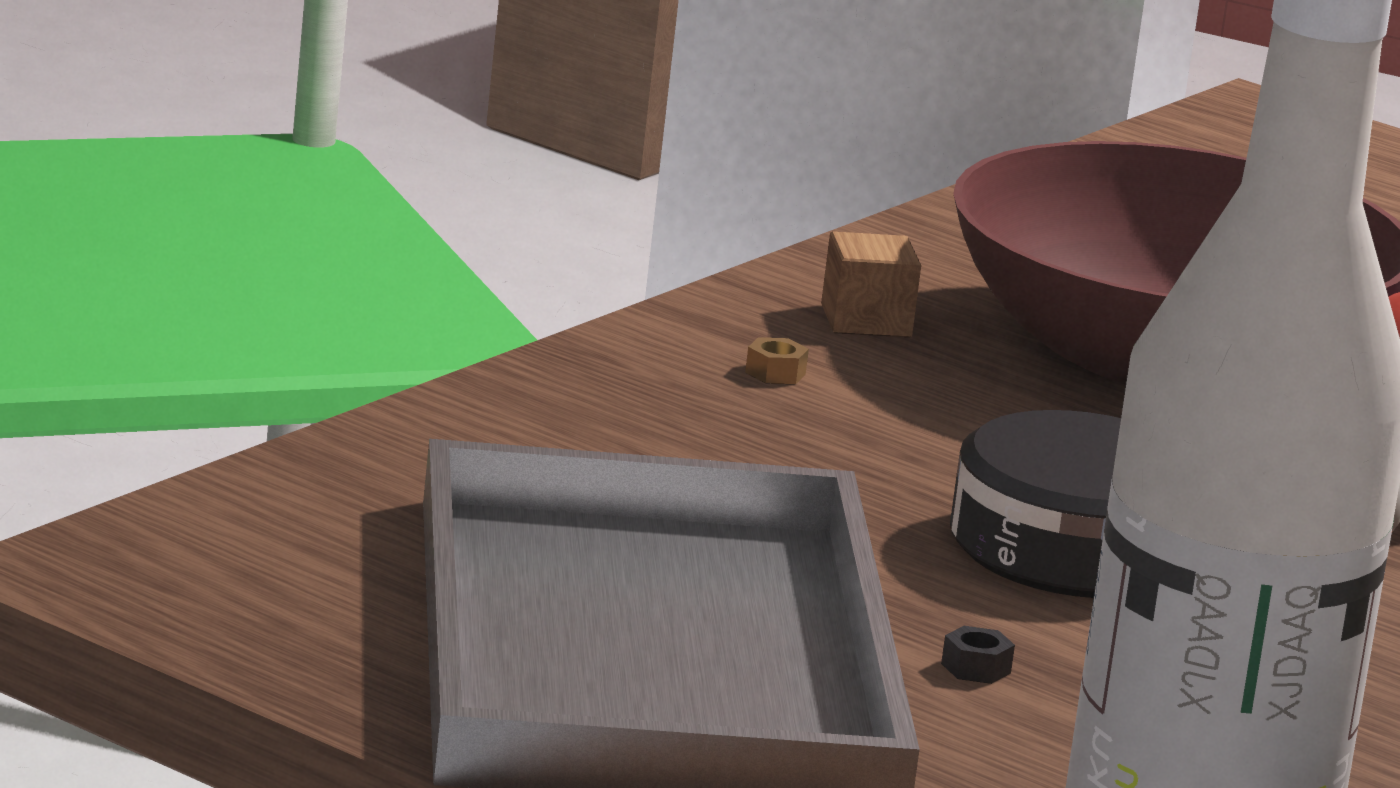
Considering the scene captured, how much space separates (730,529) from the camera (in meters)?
1.723

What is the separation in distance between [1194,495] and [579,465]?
38.6cm

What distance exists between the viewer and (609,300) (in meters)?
4.501

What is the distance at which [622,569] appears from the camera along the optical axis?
5.519 feet

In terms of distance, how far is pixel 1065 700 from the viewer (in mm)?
1633

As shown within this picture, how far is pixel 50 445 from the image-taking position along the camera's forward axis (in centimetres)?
406.7

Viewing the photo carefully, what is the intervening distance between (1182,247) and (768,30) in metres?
1.845

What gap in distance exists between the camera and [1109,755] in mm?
1406

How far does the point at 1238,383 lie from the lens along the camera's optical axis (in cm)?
135.7

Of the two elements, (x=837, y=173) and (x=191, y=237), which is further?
(x=837, y=173)

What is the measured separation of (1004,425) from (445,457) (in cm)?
19.1

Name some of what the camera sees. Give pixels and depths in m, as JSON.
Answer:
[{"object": "tray", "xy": [655, 625], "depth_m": 1.644}, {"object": "nut", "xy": [977, 654], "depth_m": 1.635}]

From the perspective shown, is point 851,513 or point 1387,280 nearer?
point 851,513

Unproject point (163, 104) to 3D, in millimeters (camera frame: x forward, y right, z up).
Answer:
(4854, -498, 269)

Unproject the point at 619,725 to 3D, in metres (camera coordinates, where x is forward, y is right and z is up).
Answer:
(1.526, -0.024, -0.097)

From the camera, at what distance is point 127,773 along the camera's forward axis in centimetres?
355.0

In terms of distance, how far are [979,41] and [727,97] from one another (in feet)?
0.758

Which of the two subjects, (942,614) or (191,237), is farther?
(191,237)
